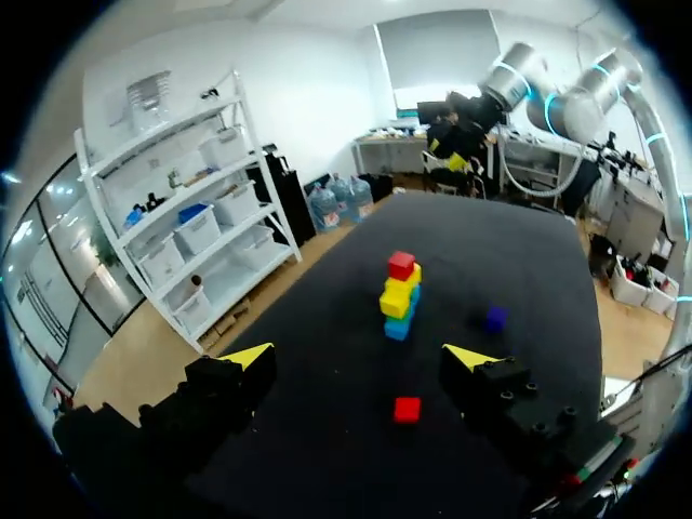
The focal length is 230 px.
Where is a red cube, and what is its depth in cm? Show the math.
Location: (402, 262)
Opposite edges: (399, 279), (403, 252)
Span in the image = √((403 - 399)² + (279 - 252)²) = 27 px
Real span ≈ 4.1 cm
Distance = focal length · real span / span in the image = 230 · 4.1 / 27 = 34.9 cm
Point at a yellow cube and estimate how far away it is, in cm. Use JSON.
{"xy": [395, 302], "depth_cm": 31.0}
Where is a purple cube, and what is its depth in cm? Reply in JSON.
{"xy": [495, 319], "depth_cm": 30.3}
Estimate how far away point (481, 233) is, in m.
0.539
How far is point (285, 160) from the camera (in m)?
1.777
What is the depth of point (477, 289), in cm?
39.9
